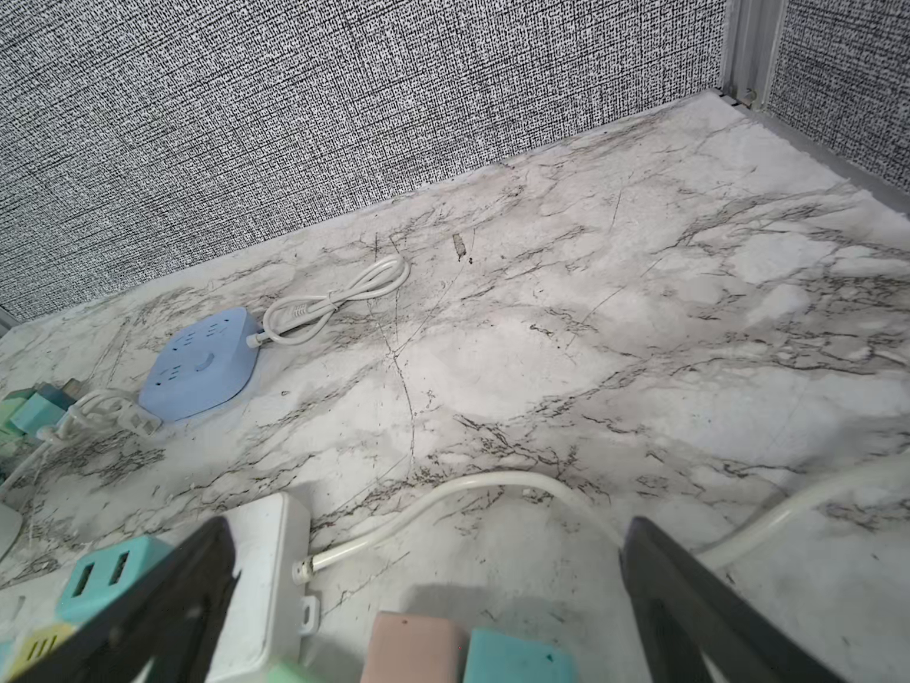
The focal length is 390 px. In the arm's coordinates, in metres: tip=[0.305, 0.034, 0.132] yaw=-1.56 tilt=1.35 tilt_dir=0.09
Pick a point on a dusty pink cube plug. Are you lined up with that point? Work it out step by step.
Dusty pink cube plug: at (415, 647)
Going straight down, the gripper lands at: (520, 652)
Offset right in the image: about -0.044 m
Offset up in the image: about 0.004 m
Image right, in the arm's axes = (cos(yaw), sin(yaw)) = (cos(-1.56), sin(-1.56)) = (0.011, -1.000)
Image up, in the arm's axes = (-sin(yaw), cos(yaw)) = (1.000, 0.011)
Move = offset right * image right + offset up * image up = -0.044 * (0.011, -1.000) + 0.004 * (1.000, 0.011) = (0.004, 0.044) m
Goal = tip + move = (0.305, 0.034) + (0.004, 0.044) = (0.309, 0.078) m
Distance to move = sqrt(0.004^2 + 0.044^2) = 0.044 m
Lined up (within 0.02 m)? 0.044 >= 0.02, so no
